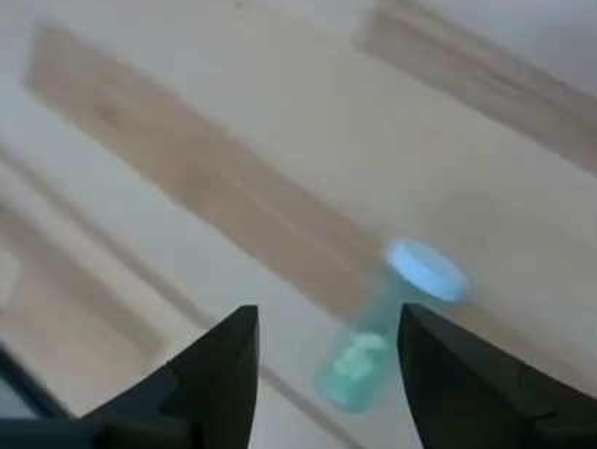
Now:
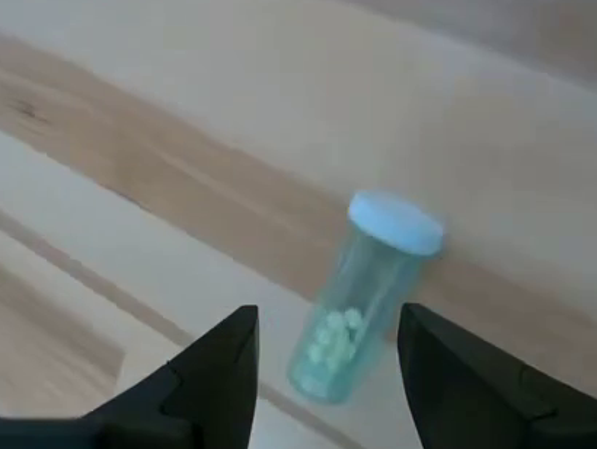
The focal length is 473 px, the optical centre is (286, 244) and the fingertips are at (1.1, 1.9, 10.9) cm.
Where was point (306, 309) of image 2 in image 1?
[335, 328]
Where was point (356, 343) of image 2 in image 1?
[377, 364]
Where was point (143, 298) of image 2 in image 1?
[187, 294]
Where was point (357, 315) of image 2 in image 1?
[381, 340]
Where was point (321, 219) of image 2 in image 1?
[358, 254]
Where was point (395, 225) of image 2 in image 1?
[424, 270]
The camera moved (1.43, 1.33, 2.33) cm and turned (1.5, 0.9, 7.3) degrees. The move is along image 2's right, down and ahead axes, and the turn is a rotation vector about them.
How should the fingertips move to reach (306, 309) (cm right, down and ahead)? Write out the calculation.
Same point in image 1: (335, 328)
Lens distortion: small
With the camera's turn undone = (335, 328) rotated by (-1.5, -0.9, -7.3) degrees = (339, 334)
Disparity in x = 339 - 306 = 33 px
Pixels from centre = 339 - 286 = 53 px
Depth = (focal length * move right - pixels from centre * move ahead) / disparity = (473 * 1.43 - 53 * 2.33) / 33 = (676.39 - 123.49) / 33 = 552.9 / 33 = 16.8 cm
Right of the camera = (x - centre x) * depth / focal length = (306 - 286) * 16.8 / 473 = 0.7 cm
Down from the camera = (y - centre y) * depth / focal length = (309 - 244) * 16.8 / 473 = 2.3 cm
Offset = (right, down, depth) - fingertips = (0.7, 2.3, 16.8) - (1.1, 1.9, 10.9) = (-0.4, 0.4, 5.9) cm
Would the fingertips close on that exact spot? no
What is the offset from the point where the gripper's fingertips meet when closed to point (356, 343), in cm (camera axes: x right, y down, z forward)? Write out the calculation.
Same point in image 1: (377, 364)
Lens distortion: small
With the camera's turn undone = (377, 364) rotated by (-1.5, -0.9, -7.3) degrees = (385, 365)
Disparity in x = 385 - 356 = 29 px
Pixels from centre = 385 - 286 = 99 px
Depth = (focal length * move right - pixels from centre * move ahead) / disparity = (473 * 1.43 - 99 * 2.33) / 29 = (676.39 - 230.67) / 29 = 445.72 / 29 = 15.4 cm
Right of the camera = (x - centre x) * depth / focal length = (356 - 286) * 15.4 / 473 = 2.3 cm
Down from the camera = (y - centre y) * depth / focal length = (343 - 244) * 15.4 / 473 = 3.2 cm
Offset = (right, down, depth) - fingertips = (2.3, 3.2, 15.4) - (1.1, 1.9, 10.9) = (1.2, 1.3, 4.5) cm
Would the fingertips close on that exact spot? no
